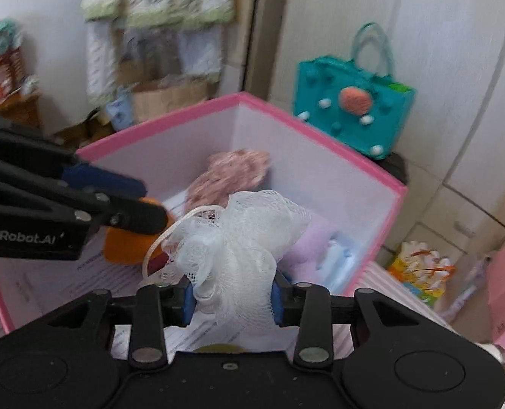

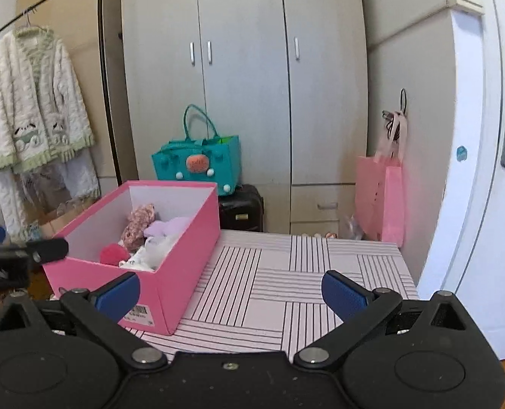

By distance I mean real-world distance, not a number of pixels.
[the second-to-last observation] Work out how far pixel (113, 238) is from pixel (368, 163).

about 21.8 cm

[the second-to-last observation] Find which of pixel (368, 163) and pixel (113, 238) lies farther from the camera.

pixel (368, 163)

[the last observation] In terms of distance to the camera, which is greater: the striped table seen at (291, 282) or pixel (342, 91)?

pixel (342, 91)

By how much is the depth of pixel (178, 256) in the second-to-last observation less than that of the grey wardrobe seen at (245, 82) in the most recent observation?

95.5 cm

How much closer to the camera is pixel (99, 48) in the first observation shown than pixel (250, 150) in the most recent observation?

43.4 cm

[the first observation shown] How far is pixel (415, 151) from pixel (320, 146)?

about 72.7 cm

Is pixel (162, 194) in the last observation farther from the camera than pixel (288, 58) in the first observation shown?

no

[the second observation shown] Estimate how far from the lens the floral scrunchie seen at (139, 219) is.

about 49.2 cm

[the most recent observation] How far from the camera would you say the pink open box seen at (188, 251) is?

about 38.5 cm

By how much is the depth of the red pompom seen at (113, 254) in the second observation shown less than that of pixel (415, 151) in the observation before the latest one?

36.7 cm

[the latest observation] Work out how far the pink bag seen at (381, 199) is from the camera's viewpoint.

about 81.9 cm

